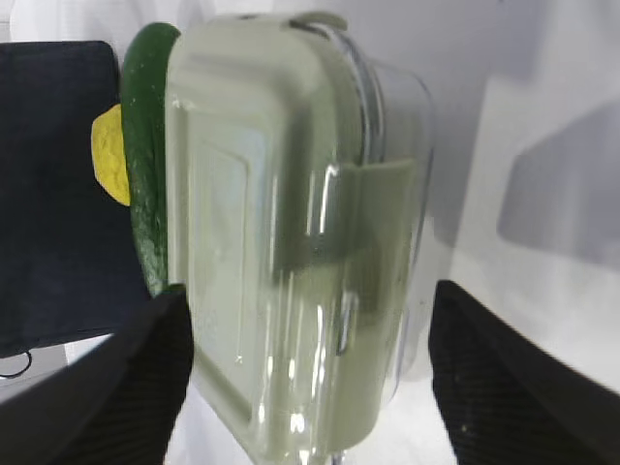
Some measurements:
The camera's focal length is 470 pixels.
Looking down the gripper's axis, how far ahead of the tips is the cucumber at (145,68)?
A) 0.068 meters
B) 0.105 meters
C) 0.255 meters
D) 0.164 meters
D) 0.164 meters
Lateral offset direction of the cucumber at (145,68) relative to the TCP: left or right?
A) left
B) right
A) left
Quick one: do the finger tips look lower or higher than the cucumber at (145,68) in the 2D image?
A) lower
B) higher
A) lower
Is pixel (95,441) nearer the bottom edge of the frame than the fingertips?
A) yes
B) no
A) yes
